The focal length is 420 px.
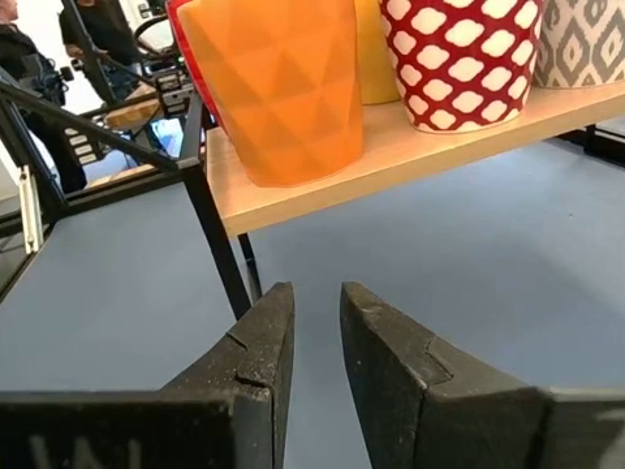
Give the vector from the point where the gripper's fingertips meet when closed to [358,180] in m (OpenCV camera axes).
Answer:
(0.019, -0.046, 0.109)

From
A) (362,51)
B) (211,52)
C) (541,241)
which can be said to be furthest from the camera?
(541,241)

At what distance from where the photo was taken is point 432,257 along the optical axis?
0.366 m

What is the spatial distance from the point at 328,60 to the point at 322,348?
0.195m

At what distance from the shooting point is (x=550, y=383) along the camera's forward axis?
0.248m

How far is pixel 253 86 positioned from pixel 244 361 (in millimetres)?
153

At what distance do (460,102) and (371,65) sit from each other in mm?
97

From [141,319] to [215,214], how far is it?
216 millimetres

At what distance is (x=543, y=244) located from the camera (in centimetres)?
35.4

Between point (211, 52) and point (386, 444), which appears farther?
point (211, 52)

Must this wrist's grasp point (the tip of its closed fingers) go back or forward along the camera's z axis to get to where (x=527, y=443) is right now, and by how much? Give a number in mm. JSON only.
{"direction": "back", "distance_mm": 68}

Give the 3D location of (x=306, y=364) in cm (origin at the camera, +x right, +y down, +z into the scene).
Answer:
(-0.4, 9.0, 29.4)

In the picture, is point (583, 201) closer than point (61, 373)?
No

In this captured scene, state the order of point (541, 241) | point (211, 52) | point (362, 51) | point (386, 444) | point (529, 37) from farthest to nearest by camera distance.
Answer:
point (541, 241) → point (362, 51) → point (529, 37) → point (211, 52) → point (386, 444)

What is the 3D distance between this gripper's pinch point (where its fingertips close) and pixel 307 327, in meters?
0.221

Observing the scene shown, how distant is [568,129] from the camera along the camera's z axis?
0.761ft

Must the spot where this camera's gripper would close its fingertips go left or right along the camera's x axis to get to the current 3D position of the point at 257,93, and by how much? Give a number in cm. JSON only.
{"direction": "left", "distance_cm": 2.9}

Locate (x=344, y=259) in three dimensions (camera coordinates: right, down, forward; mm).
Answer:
(28, 23, 388)

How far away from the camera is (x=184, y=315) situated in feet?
1.194

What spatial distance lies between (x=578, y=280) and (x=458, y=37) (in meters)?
0.204

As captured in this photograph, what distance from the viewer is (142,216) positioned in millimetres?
565

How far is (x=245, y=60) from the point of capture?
0.183 meters

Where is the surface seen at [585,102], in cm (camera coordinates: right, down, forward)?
(14.6, -7.1, 23.4)

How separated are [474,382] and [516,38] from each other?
20.5 cm

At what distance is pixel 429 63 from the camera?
21.9 cm

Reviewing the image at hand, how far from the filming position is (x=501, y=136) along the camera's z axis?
224mm
